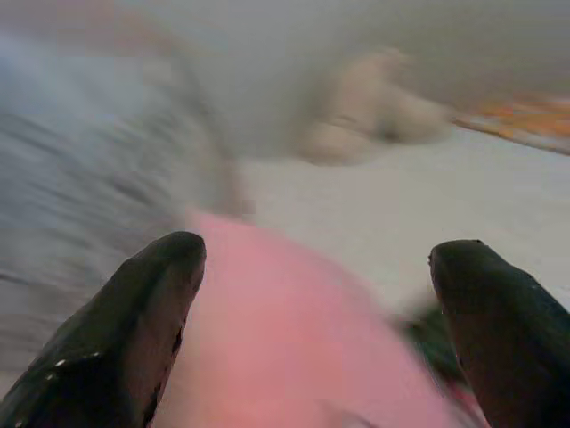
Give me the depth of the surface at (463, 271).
3.4 inches.
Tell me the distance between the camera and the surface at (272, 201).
35.0 inches.
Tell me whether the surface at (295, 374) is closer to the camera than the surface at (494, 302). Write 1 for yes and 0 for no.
0
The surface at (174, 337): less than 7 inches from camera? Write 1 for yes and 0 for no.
1
